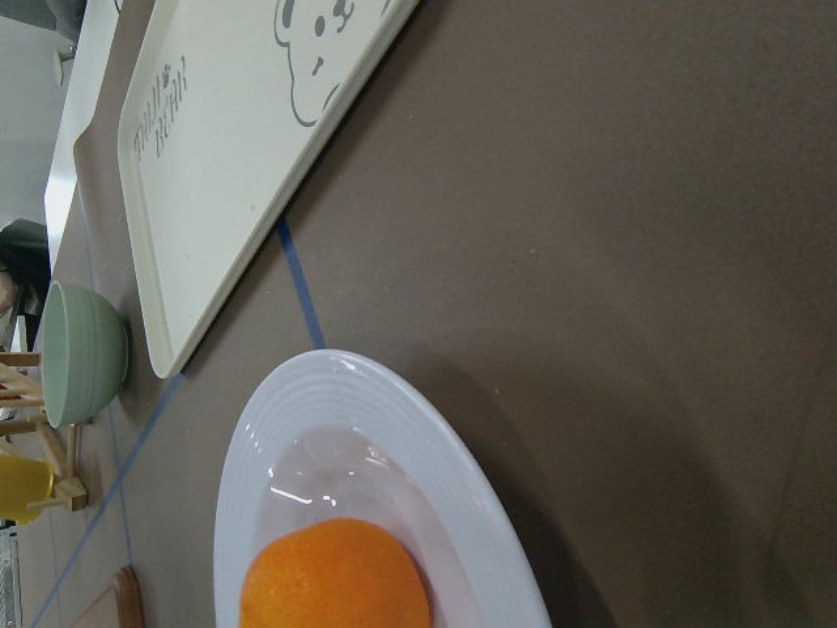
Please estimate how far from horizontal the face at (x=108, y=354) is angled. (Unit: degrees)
57 deg
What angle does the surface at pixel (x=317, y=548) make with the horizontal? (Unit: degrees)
75 deg
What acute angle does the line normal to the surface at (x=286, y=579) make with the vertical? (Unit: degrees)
41 deg
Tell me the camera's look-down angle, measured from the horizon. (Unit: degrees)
40 deg
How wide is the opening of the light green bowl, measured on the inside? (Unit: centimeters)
12.4 cm
